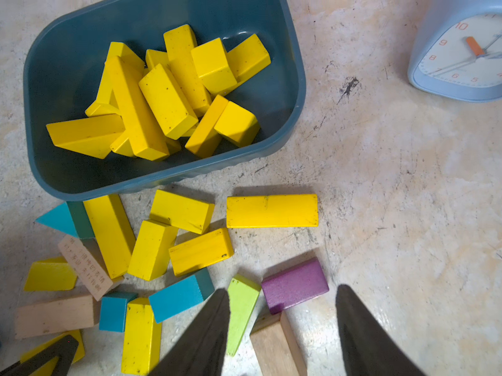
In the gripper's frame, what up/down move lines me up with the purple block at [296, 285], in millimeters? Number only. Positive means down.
78
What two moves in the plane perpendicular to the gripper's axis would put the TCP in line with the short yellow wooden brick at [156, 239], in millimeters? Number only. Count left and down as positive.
(122, 48)
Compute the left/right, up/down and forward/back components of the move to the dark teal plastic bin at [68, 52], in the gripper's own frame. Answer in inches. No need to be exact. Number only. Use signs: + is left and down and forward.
(8, -4, 7)
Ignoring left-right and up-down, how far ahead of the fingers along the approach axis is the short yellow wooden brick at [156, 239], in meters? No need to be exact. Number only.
0.10
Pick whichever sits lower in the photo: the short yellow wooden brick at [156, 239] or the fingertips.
the fingertips
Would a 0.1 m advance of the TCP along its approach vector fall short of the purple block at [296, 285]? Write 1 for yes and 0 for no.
0
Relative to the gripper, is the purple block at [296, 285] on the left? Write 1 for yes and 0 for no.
0
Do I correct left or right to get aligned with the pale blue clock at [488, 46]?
right
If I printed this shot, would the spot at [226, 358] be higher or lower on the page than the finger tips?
lower
